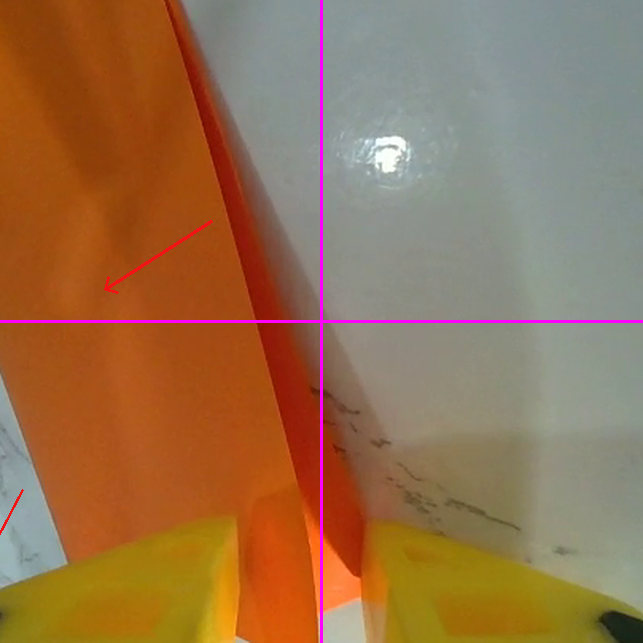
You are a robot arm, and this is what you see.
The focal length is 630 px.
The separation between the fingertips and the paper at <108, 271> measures 0.06m.
